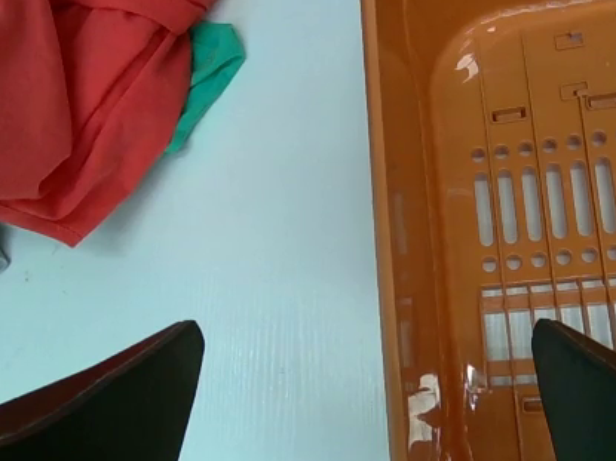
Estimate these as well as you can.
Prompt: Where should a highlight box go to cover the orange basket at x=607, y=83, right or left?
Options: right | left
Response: right

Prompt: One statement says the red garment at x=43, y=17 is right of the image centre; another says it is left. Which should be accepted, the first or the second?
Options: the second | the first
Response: the second

